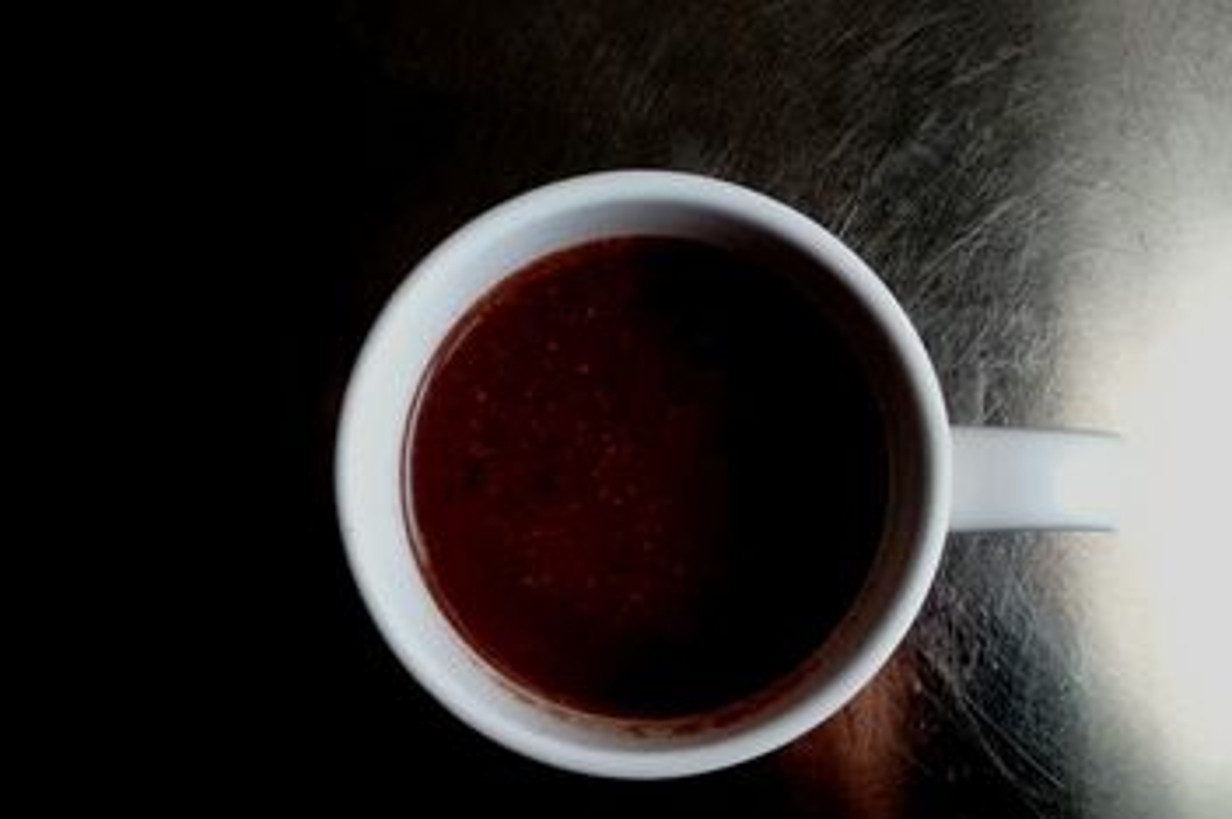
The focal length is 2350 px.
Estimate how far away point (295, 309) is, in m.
0.393
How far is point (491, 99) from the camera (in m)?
0.399
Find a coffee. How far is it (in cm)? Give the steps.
Pixel: (645, 477)
Opposite edges: (453, 621), (845, 327)
Apparent span = √((845 − 453)² + (621 − 327)²) = 490 px
Actual span ≈ 7.3 cm
Distance = focal length × actual span / apparent span = 2350 × 7.3 / 490 = 35.0 cm
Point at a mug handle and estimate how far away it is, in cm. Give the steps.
Pixel: (1034, 481)
Opposite edges: (953, 481), (1121, 474)
Apparent span = √((1121 − 953)² + (481 − 474)²) = 168 px
Actual span ≈ 2.4 cm
Distance = focal length × actual span / apparent span = 2350 × 2.4 / 168 = 33.6 cm
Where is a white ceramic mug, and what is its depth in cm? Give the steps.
Pixel: (911, 516)
Opposite edges: (337, 460), (1114, 481)
Apparent span = √((1114 − 337)² + (481 − 460)²) = 777 px
Actual span ≈ 11.0 cm
Distance = focal length × actual span / apparent span = 2350 × 11.0 / 777 = 33.3 cm
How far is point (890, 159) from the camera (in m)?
0.404
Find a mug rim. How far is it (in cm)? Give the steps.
Pixel: (554, 722)
Opposite edges: (414, 267), (841, 701)
Apparent span = √((841 − 414)² + (701 − 267)²) = 609 px
Actual span ≈ 8.5 cm
Distance = focal length × actual span / apparent span = 2350 × 8.5 / 609 = 32.8 cm
